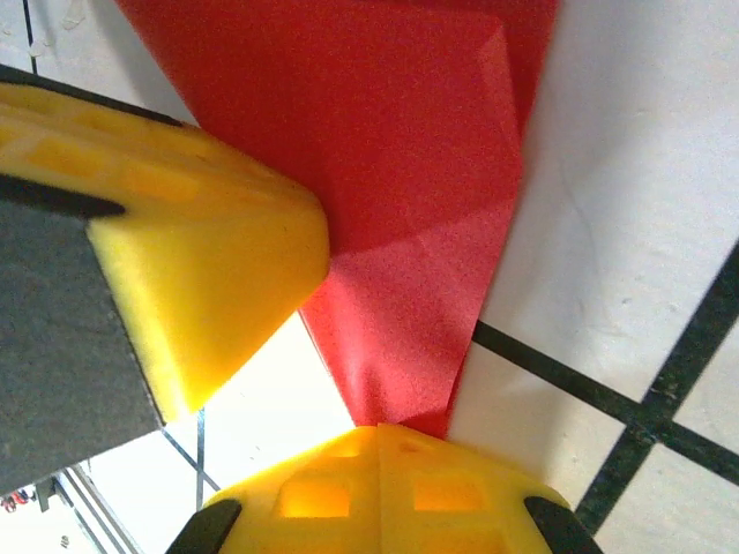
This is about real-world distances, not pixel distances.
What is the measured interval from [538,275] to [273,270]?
0.04m

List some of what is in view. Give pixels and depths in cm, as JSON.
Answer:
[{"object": "paper", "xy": [404, 173], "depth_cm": 7.2}]

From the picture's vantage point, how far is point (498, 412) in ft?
0.25

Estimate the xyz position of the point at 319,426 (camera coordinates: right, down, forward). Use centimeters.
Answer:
(-1.2, 3.4, 10.7)

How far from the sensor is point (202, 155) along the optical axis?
8.2cm

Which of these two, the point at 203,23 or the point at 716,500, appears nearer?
the point at 716,500

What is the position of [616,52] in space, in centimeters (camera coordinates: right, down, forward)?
(2.9, -2.7, 5.2)

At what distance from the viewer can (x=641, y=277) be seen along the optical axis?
0.06 m

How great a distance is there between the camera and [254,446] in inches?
5.06

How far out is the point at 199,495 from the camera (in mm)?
163

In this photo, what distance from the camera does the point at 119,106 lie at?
0.285ft

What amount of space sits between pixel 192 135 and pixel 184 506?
0.15 meters

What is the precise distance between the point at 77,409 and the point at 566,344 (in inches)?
2.78

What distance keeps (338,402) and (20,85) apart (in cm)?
8.5

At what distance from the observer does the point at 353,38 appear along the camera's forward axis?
0.07 metres

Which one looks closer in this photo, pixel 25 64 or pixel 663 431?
pixel 663 431

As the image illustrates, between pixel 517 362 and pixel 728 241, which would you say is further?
pixel 517 362

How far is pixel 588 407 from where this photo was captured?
0.07 metres
